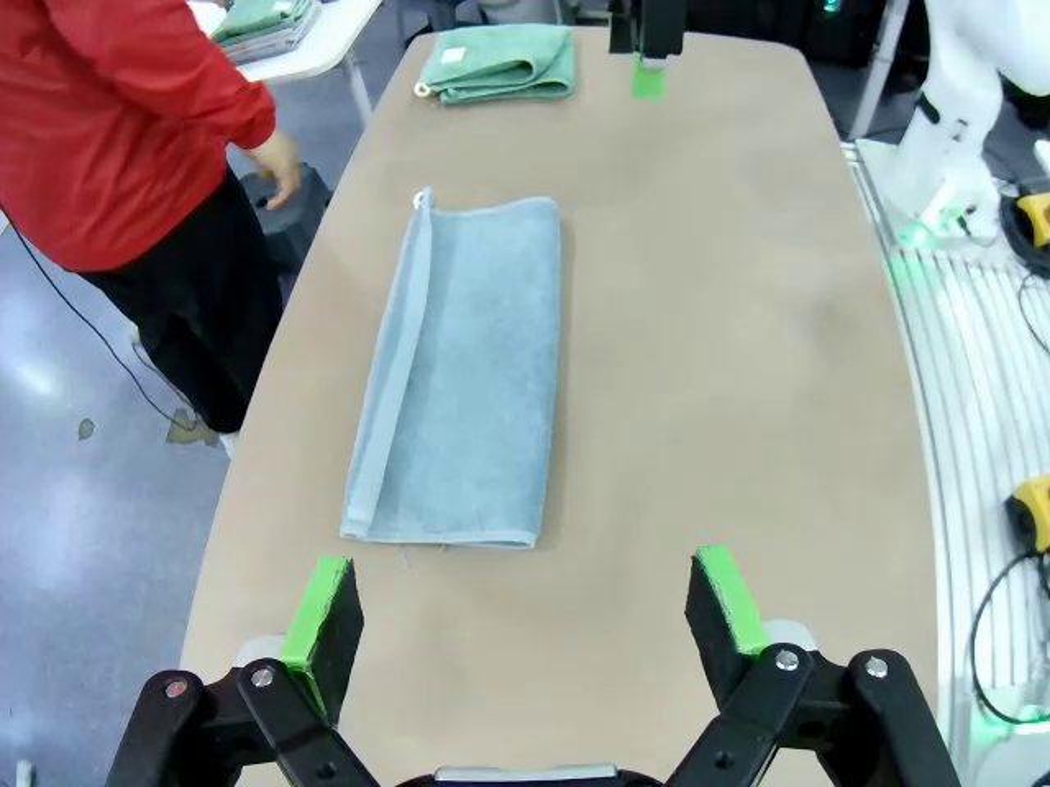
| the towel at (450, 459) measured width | 16 cm |
